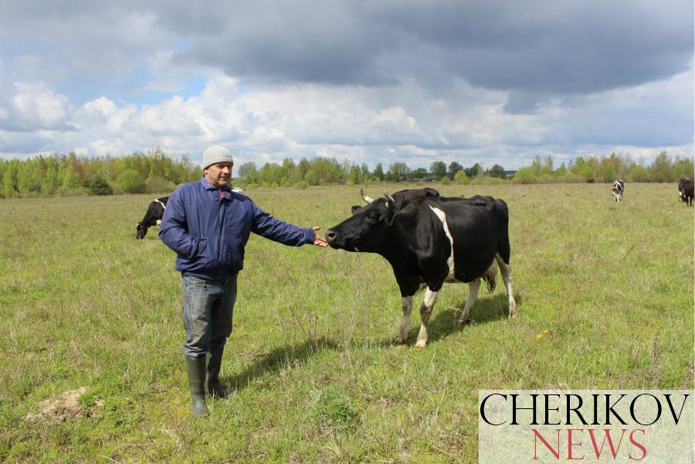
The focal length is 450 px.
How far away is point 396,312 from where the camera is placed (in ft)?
23.6

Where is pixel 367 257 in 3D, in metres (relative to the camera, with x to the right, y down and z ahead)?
(0.49, 0.65, 11.28)

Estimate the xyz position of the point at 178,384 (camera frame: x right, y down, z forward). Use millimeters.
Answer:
(-1881, 1701, 5008)

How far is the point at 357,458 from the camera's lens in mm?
3604

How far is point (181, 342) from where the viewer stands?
603 cm

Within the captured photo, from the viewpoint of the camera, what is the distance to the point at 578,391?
4.45 metres

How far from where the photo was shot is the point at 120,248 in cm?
1367

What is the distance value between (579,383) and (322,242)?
310 cm

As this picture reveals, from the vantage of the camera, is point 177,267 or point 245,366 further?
point 245,366

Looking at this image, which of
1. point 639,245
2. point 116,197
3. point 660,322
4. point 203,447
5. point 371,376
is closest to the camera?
point 203,447

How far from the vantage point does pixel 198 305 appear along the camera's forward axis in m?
4.24

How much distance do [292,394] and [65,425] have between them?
2095 millimetres

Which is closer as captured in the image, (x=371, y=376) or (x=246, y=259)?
(x=371, y=376)

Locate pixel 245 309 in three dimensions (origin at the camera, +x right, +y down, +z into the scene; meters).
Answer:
(-1.66, 1.27, 7.36)

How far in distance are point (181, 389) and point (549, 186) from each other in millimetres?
55958

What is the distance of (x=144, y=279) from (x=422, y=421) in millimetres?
7320

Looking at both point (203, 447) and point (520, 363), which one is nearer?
point (203, 447)

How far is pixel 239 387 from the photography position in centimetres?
489

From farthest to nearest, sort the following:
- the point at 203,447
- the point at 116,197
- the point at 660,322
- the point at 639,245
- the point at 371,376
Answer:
the point at 116,197, the point at 639,245, the point at 660,322, the point at 371,376, the point at 203,447

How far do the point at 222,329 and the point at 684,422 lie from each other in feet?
14.2

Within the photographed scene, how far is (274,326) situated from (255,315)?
605 millimetres

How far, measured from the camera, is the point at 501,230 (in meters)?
7.30

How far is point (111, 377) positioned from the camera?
5.05m
